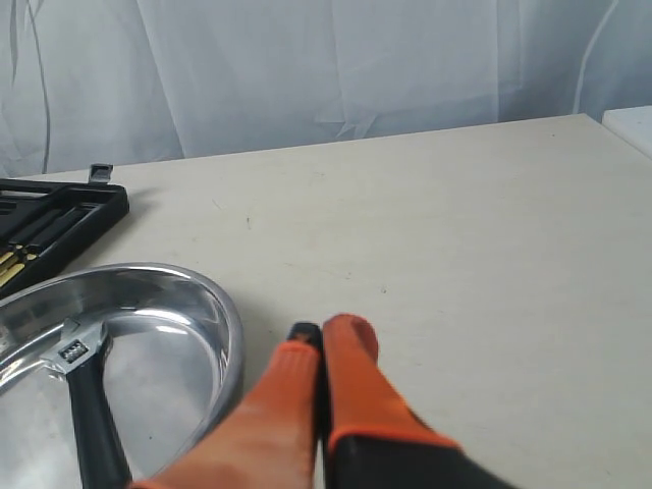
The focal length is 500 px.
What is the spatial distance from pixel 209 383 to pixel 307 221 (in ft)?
0.699

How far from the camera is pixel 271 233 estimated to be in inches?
20.05

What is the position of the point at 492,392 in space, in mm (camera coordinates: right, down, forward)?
(106, 106, 319)

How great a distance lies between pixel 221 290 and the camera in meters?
0.379

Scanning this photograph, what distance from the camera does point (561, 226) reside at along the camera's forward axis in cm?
46.1

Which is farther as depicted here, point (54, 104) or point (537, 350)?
point (54, 104)

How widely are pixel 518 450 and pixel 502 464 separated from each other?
13 millimetres

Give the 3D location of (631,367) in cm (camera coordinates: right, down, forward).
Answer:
(19.5, 9.1, 32.2)

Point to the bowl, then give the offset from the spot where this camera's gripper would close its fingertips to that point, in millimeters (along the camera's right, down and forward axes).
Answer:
(219, 317), offset (-76, 37, 248)

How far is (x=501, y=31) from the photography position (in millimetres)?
646

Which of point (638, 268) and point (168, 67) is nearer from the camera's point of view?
point (638, 268)

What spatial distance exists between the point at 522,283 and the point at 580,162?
23.0cm

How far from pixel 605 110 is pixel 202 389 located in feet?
2.099

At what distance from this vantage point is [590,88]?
0.677 metres

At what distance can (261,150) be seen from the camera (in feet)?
2.446

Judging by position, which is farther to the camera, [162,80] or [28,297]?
[162,80]

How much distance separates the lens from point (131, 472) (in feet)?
0.985

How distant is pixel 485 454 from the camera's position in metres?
0.284

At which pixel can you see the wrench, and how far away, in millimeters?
(87, 398), 345 millimeters
